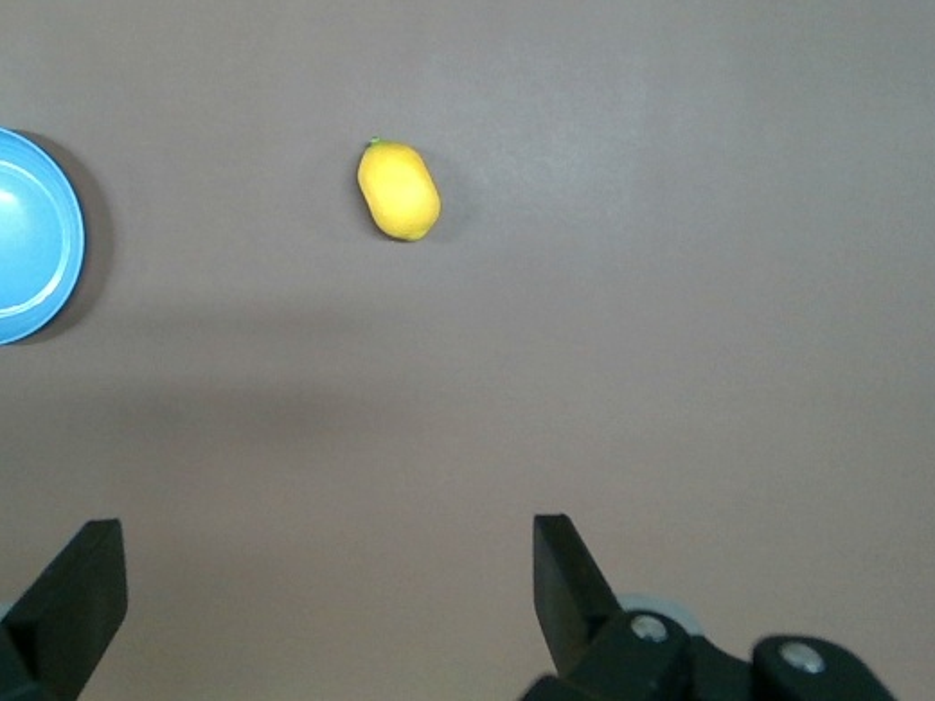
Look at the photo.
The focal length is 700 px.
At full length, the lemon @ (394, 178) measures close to 9.1cm.
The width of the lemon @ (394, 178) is 5.7cm.
